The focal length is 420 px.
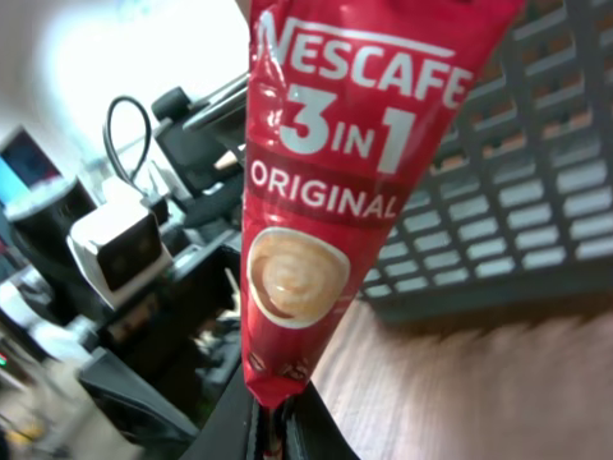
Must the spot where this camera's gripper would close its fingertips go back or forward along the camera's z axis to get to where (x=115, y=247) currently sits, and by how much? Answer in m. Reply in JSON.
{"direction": "forward", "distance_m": 0.123}

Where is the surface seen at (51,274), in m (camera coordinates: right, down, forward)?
(-0.185, 0.032, 0.286)

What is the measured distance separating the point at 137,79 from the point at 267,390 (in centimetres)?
312.4

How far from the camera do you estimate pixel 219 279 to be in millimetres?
292

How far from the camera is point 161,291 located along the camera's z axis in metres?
0.258

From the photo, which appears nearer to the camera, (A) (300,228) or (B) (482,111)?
(A) (300,228)

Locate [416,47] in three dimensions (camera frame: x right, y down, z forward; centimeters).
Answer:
(1.2, -2.0, 4.7)

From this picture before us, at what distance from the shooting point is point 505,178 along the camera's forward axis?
1.003ft

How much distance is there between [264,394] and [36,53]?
3497 mm

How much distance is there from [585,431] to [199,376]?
0.823ft

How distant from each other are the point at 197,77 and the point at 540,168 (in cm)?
273.4

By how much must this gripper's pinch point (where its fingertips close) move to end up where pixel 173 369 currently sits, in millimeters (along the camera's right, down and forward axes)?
(-80, 57, 170)

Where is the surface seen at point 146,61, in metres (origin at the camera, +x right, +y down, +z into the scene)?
(-1.080, -1.131, 2.695)

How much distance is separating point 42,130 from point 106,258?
3.424 meters

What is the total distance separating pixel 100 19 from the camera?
2.598 m

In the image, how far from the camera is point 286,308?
6.0cm

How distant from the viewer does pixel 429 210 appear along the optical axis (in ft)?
1.096

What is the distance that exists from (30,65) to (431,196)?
3394 millimetres

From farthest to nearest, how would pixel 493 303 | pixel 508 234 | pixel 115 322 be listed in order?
pixel 493 303 → pixel 508 234 → pixel 115 322

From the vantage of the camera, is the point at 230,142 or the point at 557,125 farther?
the point at 230,142

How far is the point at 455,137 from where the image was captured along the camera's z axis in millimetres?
294

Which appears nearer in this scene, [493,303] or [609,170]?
[609,170]

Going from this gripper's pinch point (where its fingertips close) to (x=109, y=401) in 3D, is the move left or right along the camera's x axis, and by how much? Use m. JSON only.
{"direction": "left", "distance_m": 0.096}

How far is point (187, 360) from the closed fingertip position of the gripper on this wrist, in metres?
0.198

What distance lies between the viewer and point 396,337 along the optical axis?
42.2cm

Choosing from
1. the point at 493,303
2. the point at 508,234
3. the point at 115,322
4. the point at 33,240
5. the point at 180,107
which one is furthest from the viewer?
the point at 180,107

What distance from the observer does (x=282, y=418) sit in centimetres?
7.2
